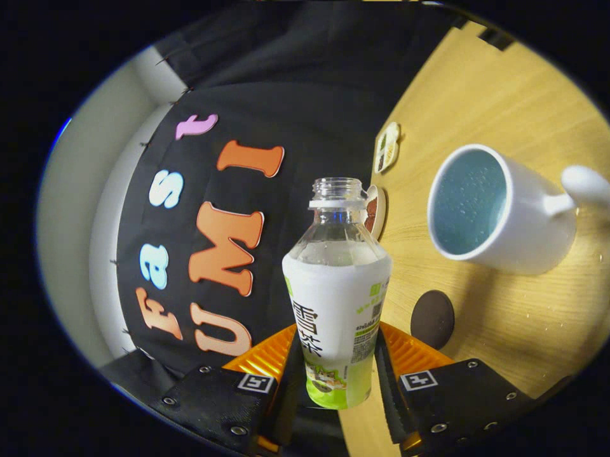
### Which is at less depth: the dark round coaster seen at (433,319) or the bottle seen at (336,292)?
bottle

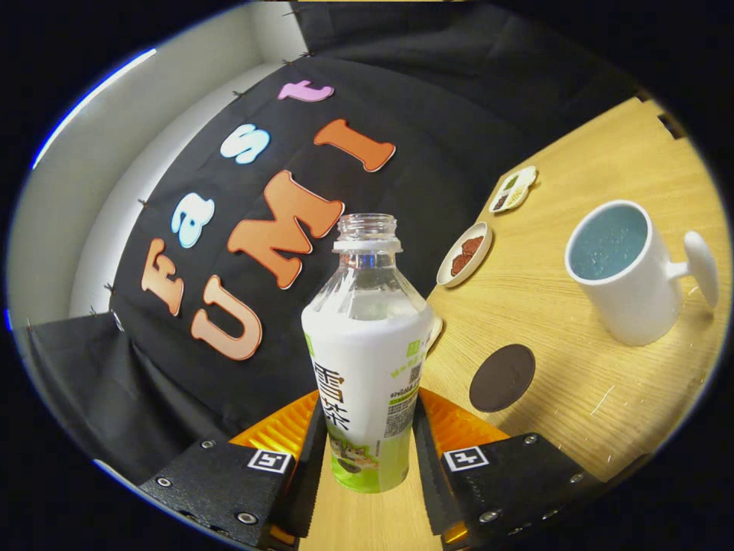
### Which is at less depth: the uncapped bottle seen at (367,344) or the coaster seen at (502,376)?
uncapped bottle

